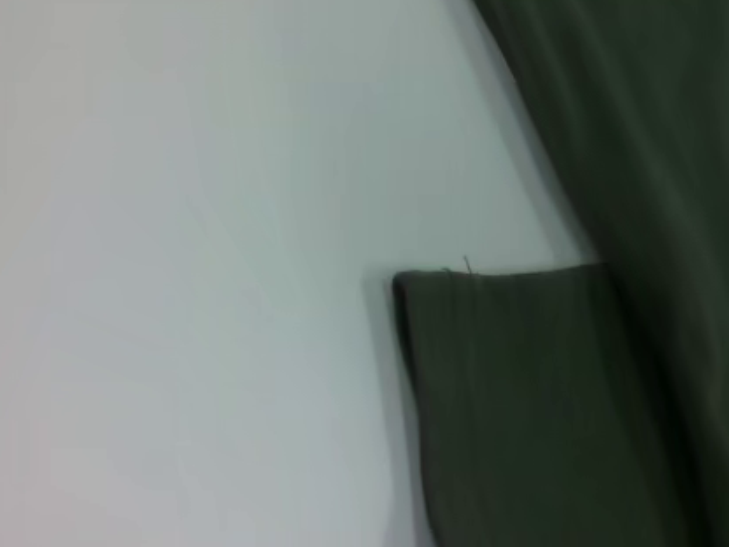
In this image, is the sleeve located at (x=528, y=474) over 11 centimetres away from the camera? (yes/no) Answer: yes
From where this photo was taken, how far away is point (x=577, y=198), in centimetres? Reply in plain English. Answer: In this image, the depth of point (x=577, y=198) is roughly 28 centimetres.
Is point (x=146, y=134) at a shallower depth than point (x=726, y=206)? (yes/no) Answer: yes
